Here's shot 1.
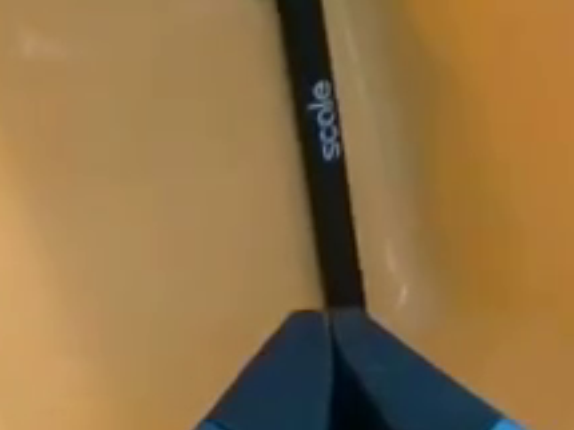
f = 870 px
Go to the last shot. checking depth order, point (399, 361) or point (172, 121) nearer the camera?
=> point (399, 361)
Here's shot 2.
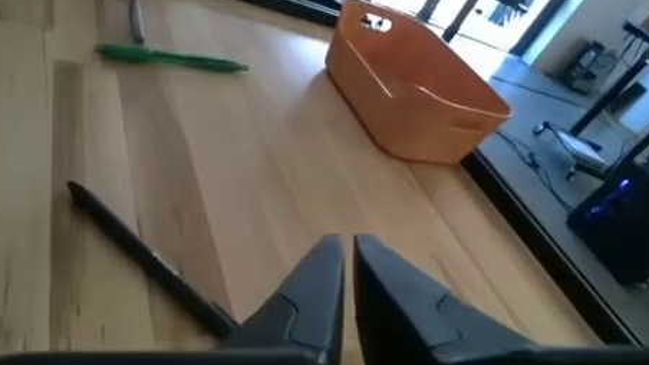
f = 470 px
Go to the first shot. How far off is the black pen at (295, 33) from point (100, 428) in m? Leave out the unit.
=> 0.102
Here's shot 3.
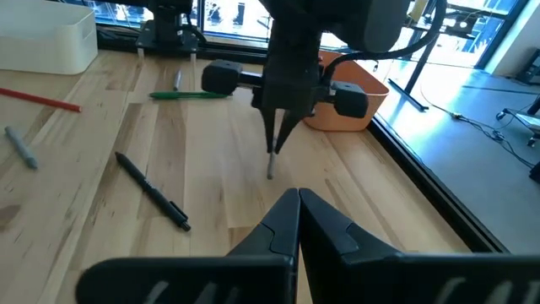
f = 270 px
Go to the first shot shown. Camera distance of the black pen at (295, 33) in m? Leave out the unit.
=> 0.200
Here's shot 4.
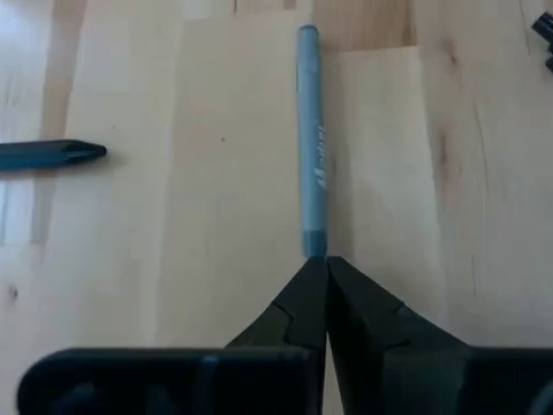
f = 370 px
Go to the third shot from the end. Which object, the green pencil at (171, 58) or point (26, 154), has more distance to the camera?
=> green pencil at (171, 58)
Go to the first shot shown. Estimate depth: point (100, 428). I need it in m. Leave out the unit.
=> 0.201
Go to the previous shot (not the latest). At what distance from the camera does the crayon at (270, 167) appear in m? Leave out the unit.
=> 0.358
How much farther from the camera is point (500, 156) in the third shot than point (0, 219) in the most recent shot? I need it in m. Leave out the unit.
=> 2.246
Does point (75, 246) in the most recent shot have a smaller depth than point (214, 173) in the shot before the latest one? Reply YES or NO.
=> YES.
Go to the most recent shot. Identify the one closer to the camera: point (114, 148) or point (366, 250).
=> point (366, 250)
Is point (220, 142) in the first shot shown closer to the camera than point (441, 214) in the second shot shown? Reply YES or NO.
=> YES.
